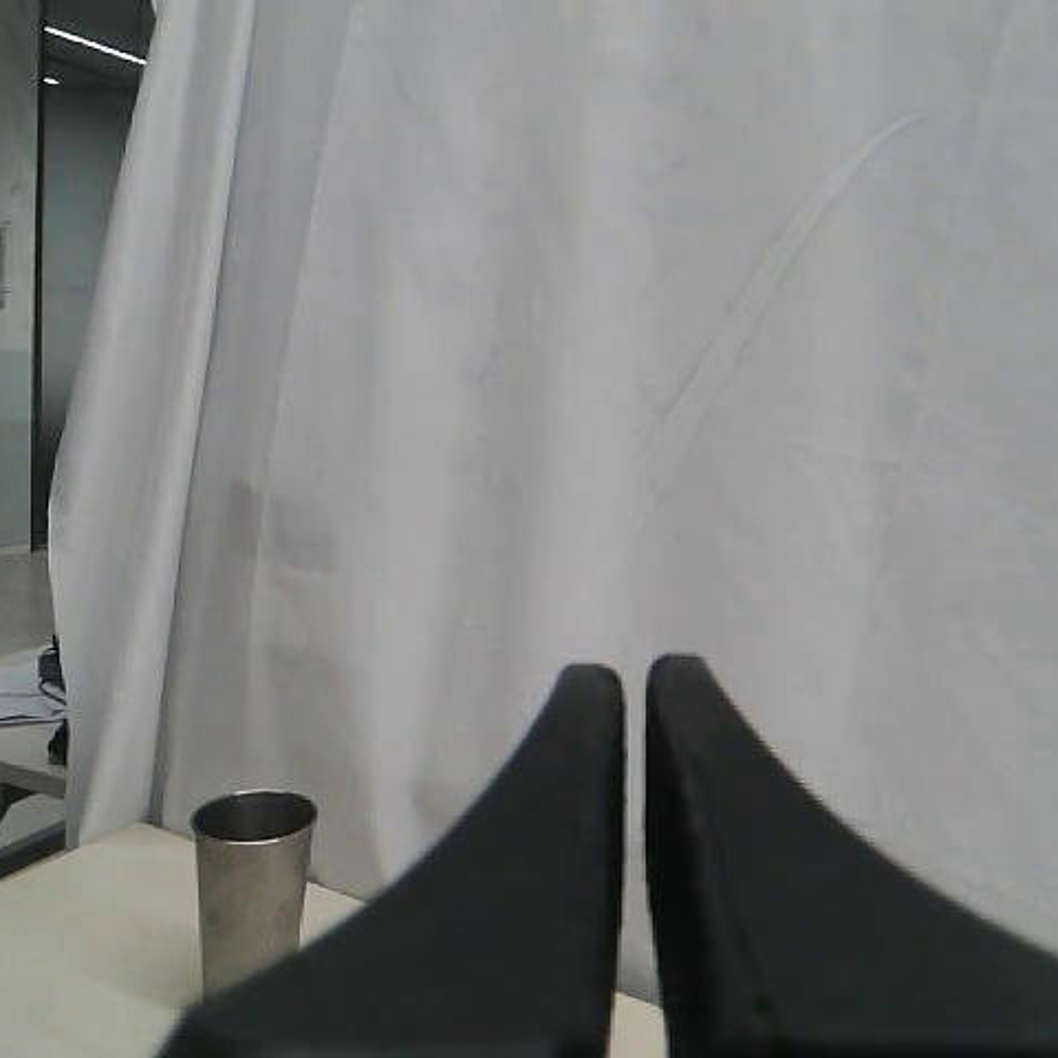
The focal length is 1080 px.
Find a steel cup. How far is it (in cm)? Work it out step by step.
Location: (252, 884)
Endpoints: (198, 895), (304, 890)
Size in the image = √((304 - 198)² + (895 - 890)²) = 106 px
Real size ≈ 7.3 cm
Distance from the camera = focal length × real size / size in the image = 1080 × 7.3 / 106 = 74.4 cm
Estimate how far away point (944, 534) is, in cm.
73.4
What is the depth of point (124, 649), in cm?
103.5
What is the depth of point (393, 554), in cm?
92.2
